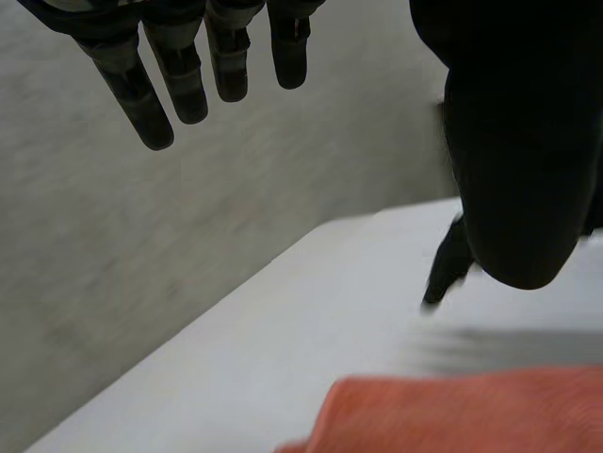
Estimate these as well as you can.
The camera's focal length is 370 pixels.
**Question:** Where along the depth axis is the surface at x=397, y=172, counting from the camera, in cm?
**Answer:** Somewhere near 133.2 cm.

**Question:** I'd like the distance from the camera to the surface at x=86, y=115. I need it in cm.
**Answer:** About 60.3 cm from the camera.

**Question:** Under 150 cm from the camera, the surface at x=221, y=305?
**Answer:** yes

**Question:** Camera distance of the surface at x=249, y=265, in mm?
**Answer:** Roughly 815 mm from the viewpoint.

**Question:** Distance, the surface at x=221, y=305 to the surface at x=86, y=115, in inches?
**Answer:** roughly 16.0 in

